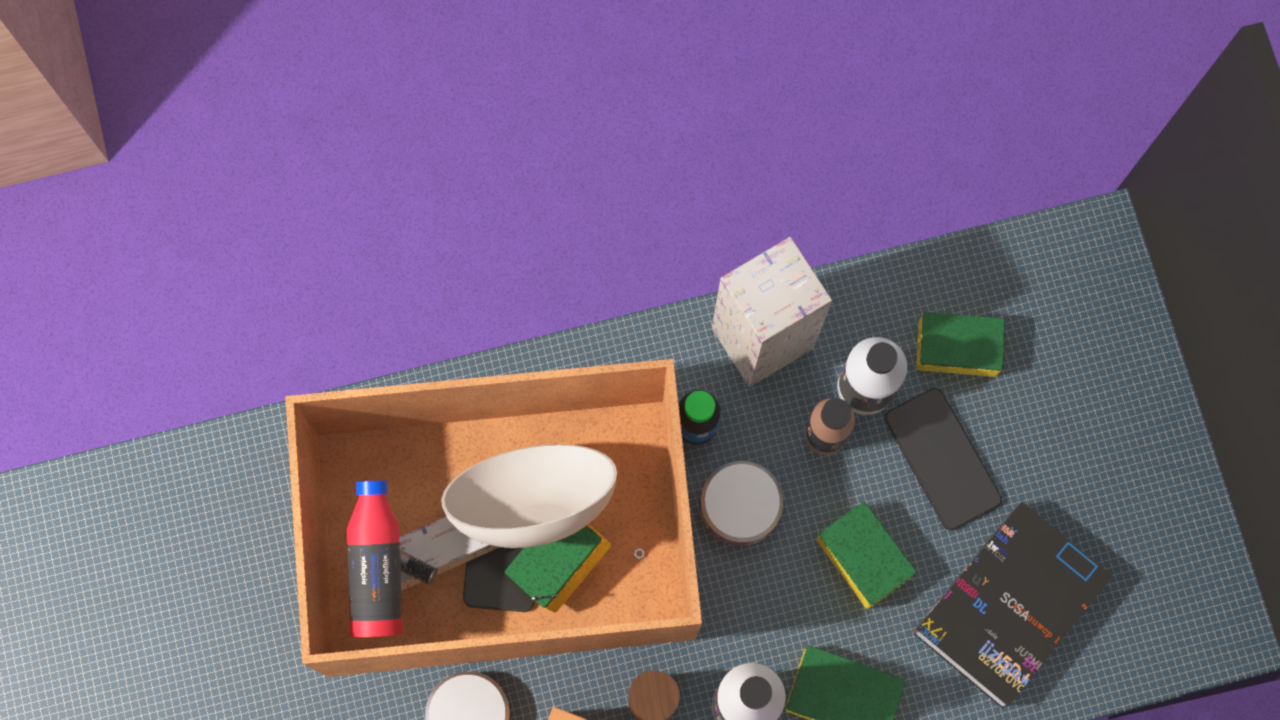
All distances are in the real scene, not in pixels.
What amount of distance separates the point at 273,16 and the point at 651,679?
4.872ft

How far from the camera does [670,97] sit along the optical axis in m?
3.092

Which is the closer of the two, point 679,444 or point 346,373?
point 679,444

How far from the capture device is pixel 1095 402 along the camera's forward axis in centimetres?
217.4

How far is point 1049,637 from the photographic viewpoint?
6.838 feet

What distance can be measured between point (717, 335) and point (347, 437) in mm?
406

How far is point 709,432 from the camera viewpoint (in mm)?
2109

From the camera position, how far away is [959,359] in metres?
2.148

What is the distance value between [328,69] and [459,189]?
0.277 meters

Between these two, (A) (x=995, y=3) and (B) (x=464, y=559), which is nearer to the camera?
(B) (x=464, y=559)

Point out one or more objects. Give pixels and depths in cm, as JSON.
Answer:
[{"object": "can", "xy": [741, 503], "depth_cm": 211.1}]

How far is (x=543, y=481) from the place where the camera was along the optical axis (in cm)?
209.6

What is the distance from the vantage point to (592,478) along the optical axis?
2070mm

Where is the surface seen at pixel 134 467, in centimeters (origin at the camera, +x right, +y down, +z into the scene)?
(-53.1, 11.3, 214.9)

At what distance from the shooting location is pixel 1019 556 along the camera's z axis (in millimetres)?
2103

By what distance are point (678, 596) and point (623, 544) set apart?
7.9 cm

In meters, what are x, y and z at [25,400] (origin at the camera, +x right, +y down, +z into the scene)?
(-0.894, 0.059, 2.977)

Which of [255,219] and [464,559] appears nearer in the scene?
[464,559]
